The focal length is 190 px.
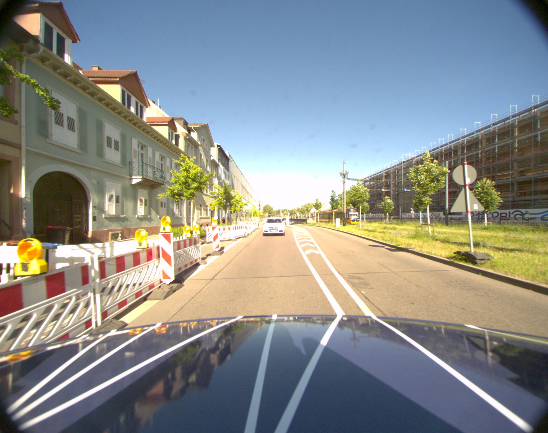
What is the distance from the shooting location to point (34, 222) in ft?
26.7

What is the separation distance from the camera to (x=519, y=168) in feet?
113

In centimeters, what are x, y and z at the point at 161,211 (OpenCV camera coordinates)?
(-1008, -67, 1713)

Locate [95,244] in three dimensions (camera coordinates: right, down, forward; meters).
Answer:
(-9.97, 1.42, 10.71)

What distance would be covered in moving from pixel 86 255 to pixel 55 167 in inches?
322

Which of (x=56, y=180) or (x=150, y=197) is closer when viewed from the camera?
(x=56, y=180)

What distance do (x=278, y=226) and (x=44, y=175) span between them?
44.9 ft

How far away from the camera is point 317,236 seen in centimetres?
1581

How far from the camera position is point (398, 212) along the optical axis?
7162 centimetres

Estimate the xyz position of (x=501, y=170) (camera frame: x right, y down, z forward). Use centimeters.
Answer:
(5135, -1091, 4365)

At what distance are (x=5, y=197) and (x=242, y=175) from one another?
61885mm

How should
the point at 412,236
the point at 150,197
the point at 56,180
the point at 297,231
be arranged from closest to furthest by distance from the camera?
the point at 56,180 < the point at 412,236 < the point at 150,197 < the point at 297,231

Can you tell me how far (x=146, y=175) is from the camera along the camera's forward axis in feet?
49.7

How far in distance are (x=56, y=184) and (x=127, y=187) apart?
165 inches

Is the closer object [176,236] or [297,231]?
[176,236]

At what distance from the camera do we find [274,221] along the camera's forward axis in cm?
1945

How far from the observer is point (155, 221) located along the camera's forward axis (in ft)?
53.4

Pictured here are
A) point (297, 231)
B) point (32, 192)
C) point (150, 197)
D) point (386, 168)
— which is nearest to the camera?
point (32, 192)

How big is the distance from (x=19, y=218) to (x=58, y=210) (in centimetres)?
163

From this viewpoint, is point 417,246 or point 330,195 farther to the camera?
point 330,195

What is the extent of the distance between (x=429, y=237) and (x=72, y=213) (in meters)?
20.1

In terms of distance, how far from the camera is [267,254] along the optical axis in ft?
29.3

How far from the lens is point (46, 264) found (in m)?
3.91
